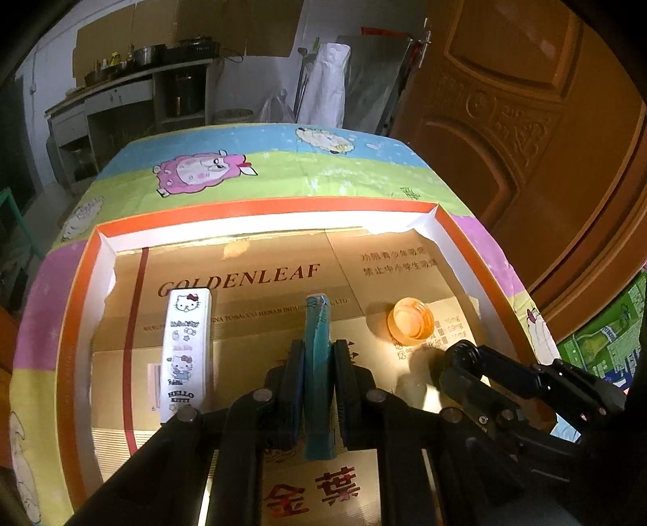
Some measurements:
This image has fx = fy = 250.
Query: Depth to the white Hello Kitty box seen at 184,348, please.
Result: approx. 10.9 centimetres
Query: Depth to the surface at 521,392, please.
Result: approx. 10.3 centimetres
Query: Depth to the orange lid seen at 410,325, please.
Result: approx. 15.0 centimetres
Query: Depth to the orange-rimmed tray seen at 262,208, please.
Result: approx. 17.1 centimetres
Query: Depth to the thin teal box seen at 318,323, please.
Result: approx. 11.9 centimetres
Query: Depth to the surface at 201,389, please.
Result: approx. 10.0 centimetres
